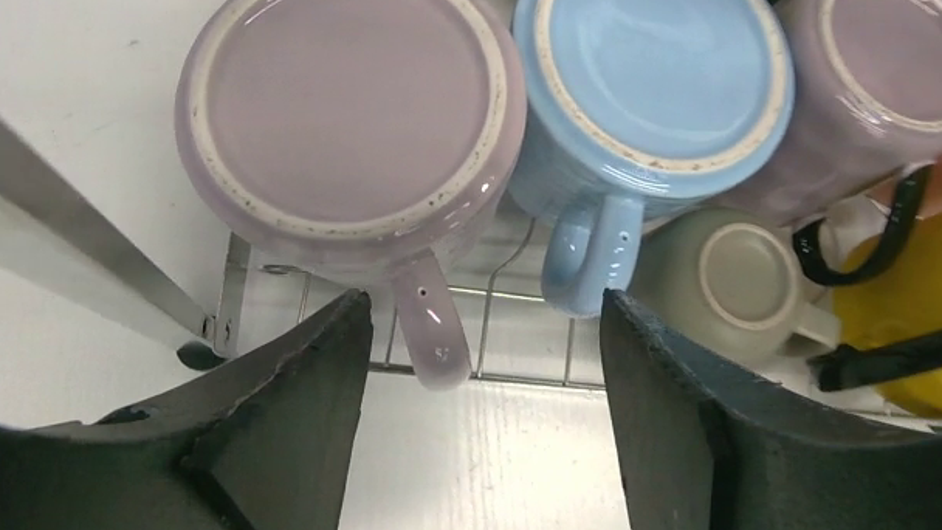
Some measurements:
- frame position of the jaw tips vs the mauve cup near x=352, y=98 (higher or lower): lower
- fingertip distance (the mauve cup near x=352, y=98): 7.0 cm
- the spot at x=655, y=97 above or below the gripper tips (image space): above
